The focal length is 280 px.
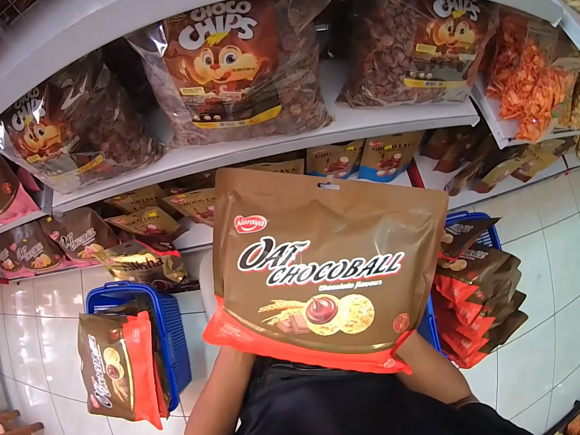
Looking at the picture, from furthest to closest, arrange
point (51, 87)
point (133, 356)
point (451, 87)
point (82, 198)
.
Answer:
point (133, 356) > point (82, 198) > point (451, 87) > point (51, 87)

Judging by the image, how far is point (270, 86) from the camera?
0.30m

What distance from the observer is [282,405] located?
1.153 feet

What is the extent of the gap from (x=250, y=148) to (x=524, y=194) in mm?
1302

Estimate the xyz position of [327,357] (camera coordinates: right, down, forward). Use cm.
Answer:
(5.1, 18.2, 33.2)

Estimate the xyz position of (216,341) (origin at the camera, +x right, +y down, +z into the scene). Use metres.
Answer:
(-0.107, 0.182, 0.374)

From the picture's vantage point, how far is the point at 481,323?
604 millimetres

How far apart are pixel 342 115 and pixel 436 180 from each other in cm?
59.9

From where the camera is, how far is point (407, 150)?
73.6 cm

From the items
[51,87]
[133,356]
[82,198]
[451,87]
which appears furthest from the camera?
[133,356]

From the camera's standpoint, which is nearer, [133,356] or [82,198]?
[82,198]

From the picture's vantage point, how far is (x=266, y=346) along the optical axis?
349 mm

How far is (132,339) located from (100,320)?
0.12 metres

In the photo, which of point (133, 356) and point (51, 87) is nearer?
point (51, 87)

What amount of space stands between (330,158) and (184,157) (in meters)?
0.42

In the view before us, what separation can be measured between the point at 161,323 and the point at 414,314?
64.4 centimetres

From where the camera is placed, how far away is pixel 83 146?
1.008 feet

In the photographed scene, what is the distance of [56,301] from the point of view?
177.8cm

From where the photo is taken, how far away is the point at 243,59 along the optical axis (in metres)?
0.25

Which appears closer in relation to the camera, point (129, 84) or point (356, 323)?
point (356, 323)

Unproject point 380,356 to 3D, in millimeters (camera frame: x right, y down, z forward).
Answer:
(117, 177, 314)

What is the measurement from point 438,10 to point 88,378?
1028 millimetres

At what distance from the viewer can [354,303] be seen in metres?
0.32
